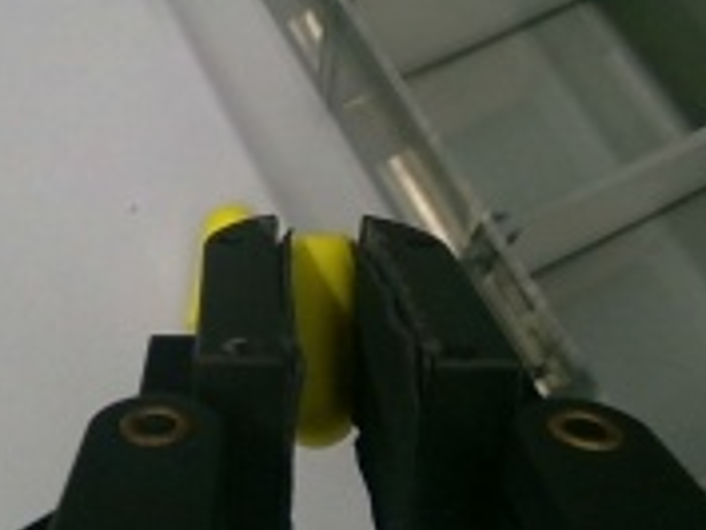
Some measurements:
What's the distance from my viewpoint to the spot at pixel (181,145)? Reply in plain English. Estimated at 17.5 cm.
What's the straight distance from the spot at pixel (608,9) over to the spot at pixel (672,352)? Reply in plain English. My estimate is 7.2 cm.
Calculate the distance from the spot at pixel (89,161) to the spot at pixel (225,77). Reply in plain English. It's about 3.4 cm.
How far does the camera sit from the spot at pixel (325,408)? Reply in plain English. The depth is 8.9 cm.
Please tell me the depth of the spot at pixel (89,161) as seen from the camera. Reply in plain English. 17.2 cm from the camera.
